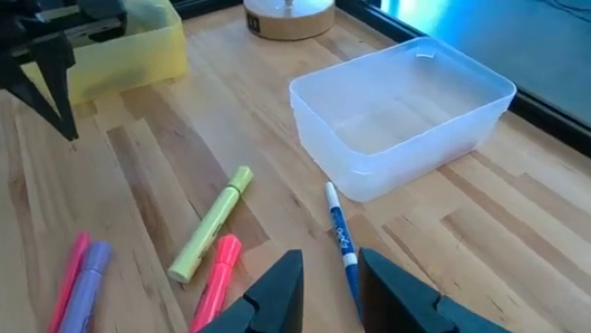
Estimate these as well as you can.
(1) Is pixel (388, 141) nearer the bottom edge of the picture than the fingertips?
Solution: no
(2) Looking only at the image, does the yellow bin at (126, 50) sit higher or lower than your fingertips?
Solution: higher
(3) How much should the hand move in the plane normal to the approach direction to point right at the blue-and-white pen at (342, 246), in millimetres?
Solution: right by 24, down by 82
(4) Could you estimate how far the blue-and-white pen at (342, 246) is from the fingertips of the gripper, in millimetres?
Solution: 187
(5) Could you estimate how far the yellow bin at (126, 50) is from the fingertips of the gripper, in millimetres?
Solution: 427
